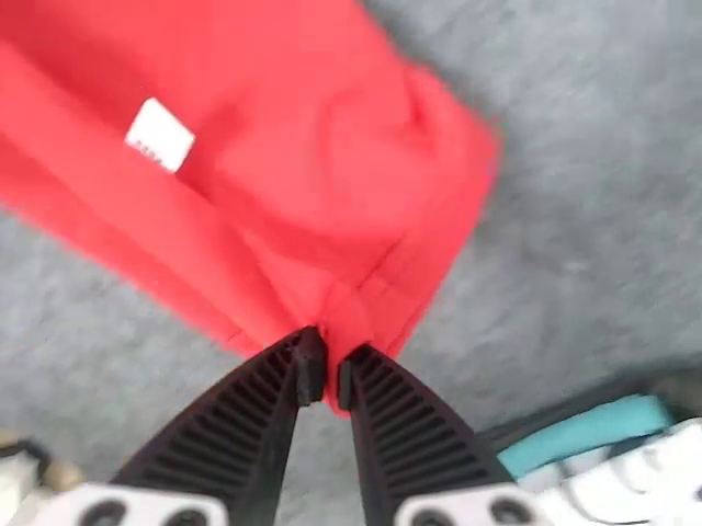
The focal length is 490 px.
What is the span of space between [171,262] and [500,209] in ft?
0.451

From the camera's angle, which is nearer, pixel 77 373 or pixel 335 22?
pixel 335 22

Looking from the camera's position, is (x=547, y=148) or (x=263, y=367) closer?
(x=263, y=367)

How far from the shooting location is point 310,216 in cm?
19.7

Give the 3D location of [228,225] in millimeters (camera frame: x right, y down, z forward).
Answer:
(-53, -15, 196)

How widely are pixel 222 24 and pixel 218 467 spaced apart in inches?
5.98

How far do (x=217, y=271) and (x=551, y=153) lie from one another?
0.469 feet

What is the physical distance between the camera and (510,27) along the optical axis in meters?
0.187

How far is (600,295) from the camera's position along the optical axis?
228mm

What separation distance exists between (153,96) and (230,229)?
0.183ft

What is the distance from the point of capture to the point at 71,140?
0.597 feet

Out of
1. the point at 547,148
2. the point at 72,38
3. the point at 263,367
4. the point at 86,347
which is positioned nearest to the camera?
the point at 263,367

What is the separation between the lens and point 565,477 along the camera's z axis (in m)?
0.223

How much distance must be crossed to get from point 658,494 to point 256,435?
202 mm

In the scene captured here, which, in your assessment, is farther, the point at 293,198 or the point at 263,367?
the point at 293,198

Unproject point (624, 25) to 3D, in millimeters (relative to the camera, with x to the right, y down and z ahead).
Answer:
(100, -91, 189)

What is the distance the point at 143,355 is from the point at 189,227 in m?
0.078

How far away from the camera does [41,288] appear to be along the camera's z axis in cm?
21.6

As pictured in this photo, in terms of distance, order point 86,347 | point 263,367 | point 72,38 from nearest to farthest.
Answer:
point 263,367 → point 72,38 → point 86,347

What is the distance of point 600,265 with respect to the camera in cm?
22.2

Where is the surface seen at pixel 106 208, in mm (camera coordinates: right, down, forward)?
(-98, -21, 190)

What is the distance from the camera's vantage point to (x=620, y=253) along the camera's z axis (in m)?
0.221

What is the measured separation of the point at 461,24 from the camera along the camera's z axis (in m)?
0.186
